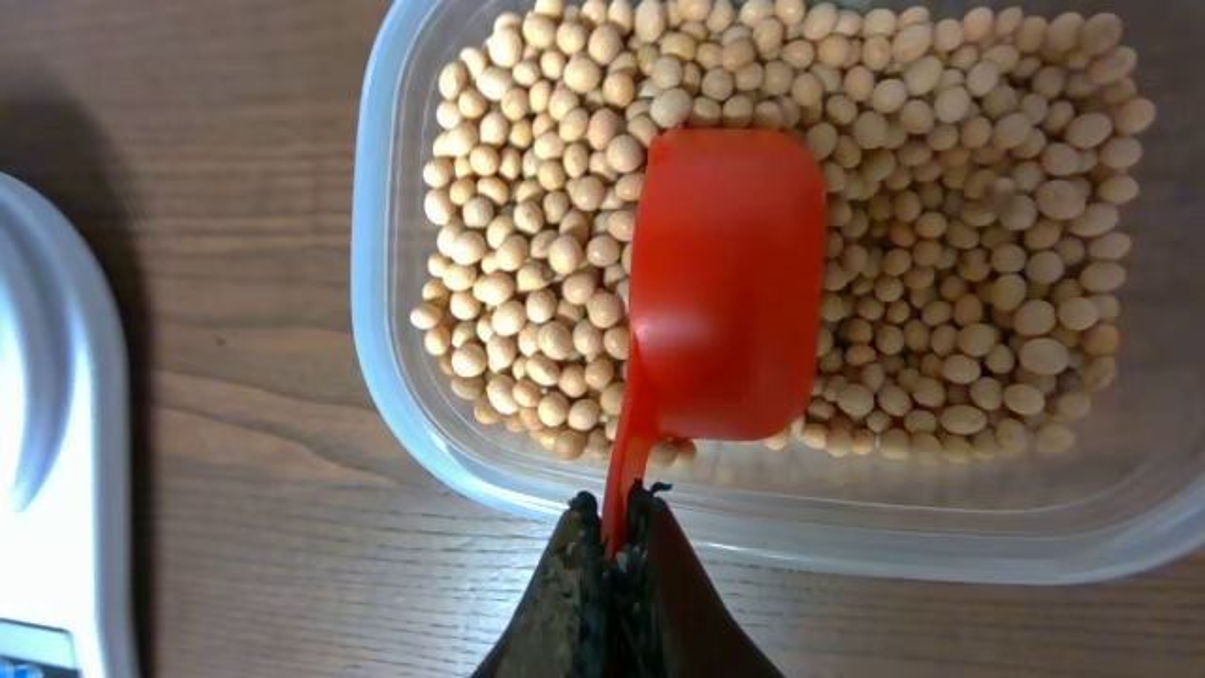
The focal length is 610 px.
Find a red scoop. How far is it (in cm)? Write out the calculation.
Position in the image: (729, 217)
Edges: (630, 335), (814, 355)
Size in pixels = sqrt((814 - 630)^2 + (355 - 335)^2) = 185 px
Real size ≈ 3.2 cm
Distance from the camera = focal length * real size / size in pixels = 610 * 3.2 / 185 = 10.6 cm
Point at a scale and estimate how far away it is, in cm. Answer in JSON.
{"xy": [64, 396], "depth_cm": 20.0}
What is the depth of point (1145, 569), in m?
0.158
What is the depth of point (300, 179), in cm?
20.7
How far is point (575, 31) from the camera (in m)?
0.122
